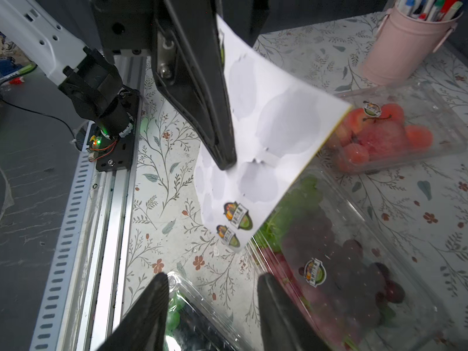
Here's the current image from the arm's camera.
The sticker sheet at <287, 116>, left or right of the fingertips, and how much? Maybe 2.3 cm to the right.
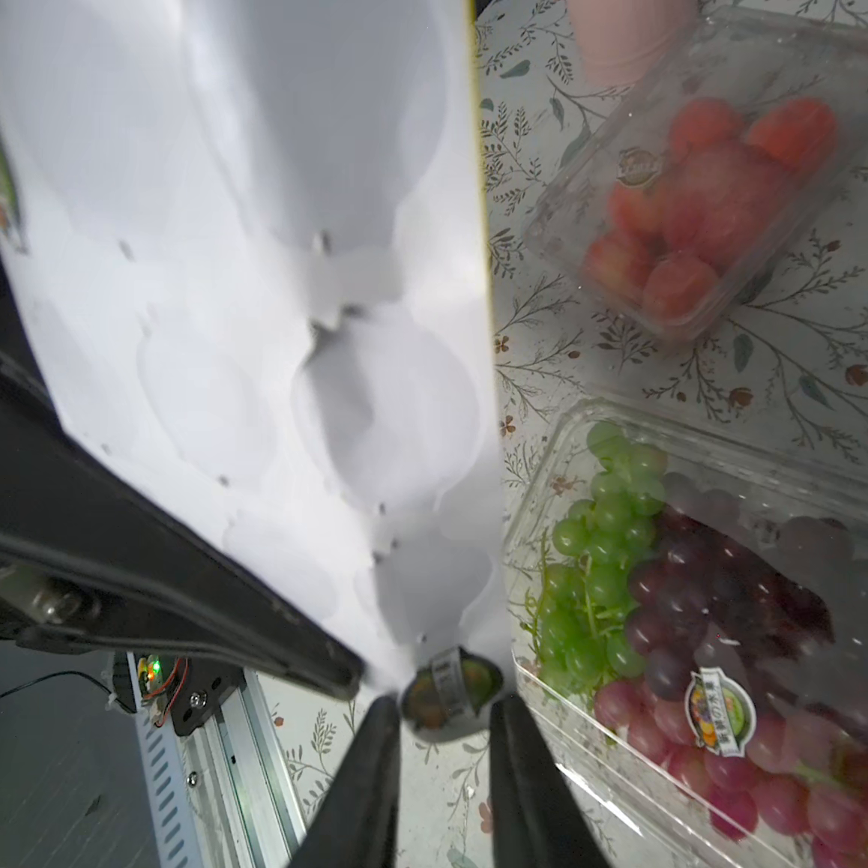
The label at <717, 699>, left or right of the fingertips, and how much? Maybe 8.8 cm to the right.
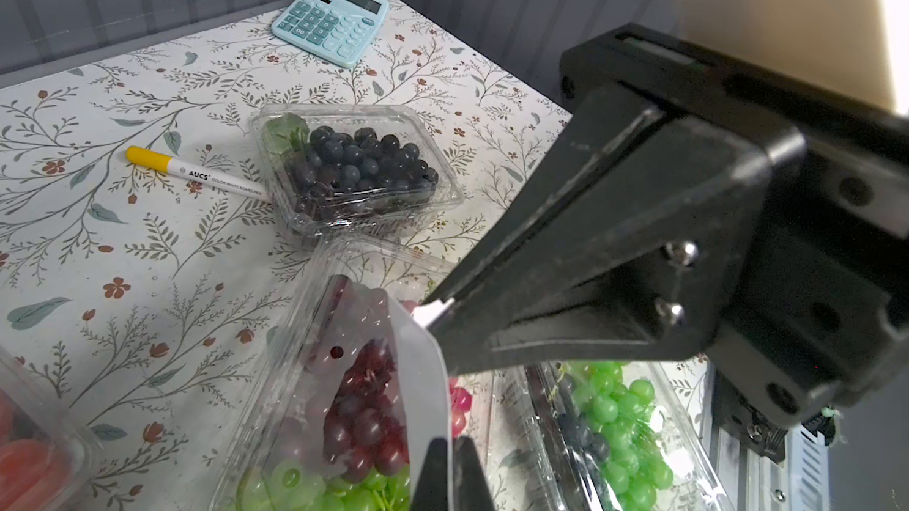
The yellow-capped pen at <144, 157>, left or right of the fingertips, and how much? Maybe 27.5 cm to the left.
